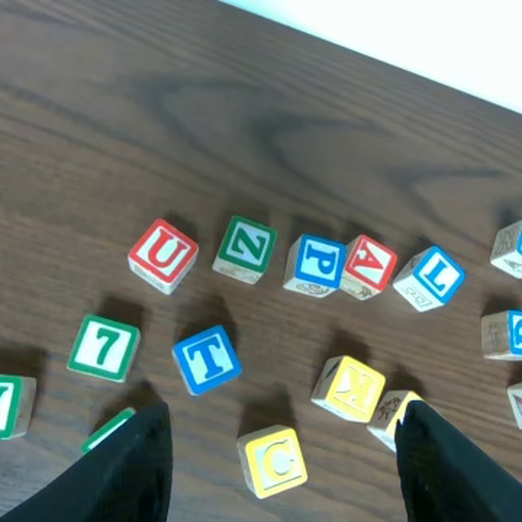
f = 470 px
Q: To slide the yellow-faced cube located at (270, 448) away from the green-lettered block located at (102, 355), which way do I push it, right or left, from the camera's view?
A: right
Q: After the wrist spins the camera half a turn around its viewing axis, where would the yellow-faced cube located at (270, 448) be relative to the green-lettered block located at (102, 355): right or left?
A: left
